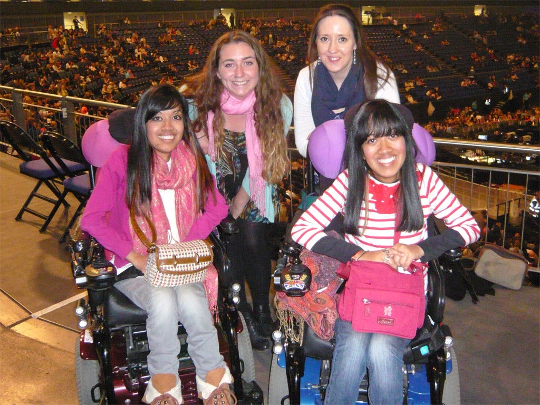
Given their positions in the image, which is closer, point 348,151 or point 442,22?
point 348,151

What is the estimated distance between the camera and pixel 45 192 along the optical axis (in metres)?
5.54

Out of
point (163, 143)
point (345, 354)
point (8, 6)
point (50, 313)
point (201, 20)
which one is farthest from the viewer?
point (201, 20)

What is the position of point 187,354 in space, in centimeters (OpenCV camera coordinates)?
(-36, 66, 233)

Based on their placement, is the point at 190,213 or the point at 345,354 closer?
the point at 345,354

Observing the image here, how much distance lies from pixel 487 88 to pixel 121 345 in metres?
22.3

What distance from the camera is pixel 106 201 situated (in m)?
2.24

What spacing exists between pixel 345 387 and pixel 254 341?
1.04 meters

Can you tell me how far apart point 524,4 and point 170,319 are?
1521 inches

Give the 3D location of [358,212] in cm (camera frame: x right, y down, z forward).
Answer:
(34, 4, 205)

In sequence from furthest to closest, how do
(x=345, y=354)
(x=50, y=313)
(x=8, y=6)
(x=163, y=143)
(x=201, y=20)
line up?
(x=201, y=20), (x=8, y=6), (x=50, y=313), (x=163, y=143), (x=345, y=354)

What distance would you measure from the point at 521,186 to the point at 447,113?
944cm

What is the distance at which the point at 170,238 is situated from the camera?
2.38 m

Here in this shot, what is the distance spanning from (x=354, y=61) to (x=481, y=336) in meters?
1.67

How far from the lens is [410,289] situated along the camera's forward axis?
1.89 metres

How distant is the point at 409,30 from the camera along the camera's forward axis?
27641 millimetres

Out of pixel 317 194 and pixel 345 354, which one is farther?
pixel 317 194

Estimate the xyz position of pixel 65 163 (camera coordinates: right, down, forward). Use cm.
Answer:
(-180, -35, 470)

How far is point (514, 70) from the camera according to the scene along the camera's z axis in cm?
2416

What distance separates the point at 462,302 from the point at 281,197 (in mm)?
2270

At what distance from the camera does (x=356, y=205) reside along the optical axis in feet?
6.74

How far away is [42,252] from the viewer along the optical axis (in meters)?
4.21

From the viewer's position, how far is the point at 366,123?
6.66 ft
